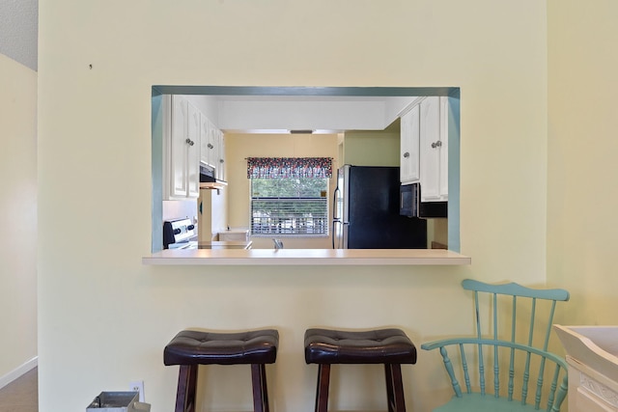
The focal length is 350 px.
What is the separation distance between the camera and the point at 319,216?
5469 mm

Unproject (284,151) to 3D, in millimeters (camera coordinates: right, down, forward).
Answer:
(-369, -825, 5309)

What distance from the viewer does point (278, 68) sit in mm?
1765

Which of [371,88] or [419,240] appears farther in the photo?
[419,240]

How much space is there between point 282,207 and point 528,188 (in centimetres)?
395

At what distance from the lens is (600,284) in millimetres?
1444

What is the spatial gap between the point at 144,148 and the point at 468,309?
6.04 ft

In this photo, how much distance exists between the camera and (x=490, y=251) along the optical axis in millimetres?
1812

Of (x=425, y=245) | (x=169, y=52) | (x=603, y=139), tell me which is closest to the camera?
(x=603, y=139)

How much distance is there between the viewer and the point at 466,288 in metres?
1.76

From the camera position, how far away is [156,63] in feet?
5.75

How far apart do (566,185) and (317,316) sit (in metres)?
1.35

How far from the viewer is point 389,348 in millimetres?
1482

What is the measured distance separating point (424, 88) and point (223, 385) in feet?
6.02

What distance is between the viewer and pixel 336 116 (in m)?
3.60

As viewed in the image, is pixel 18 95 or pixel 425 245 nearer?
pixel 18 95

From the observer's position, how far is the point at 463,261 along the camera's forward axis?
1.64m

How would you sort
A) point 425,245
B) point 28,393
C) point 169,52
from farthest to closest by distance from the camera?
point 425,245 → point 28,393 → point 169,52

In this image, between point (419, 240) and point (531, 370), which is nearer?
point (531, 370)

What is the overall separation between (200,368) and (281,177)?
3700mm

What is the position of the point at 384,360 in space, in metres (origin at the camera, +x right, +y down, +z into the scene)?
(0.32, 0.64, 1.48)

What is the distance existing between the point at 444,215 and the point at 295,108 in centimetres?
191

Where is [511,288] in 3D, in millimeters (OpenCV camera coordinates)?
(953, 391, 1667)
